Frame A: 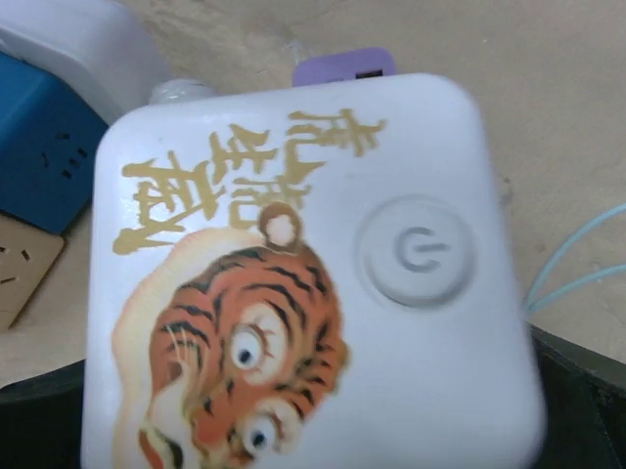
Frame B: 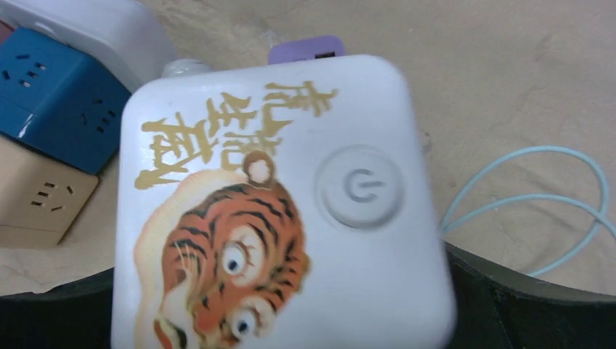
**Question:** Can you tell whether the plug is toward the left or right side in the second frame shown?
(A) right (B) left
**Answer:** B

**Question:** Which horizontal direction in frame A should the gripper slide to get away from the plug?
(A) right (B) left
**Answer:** A

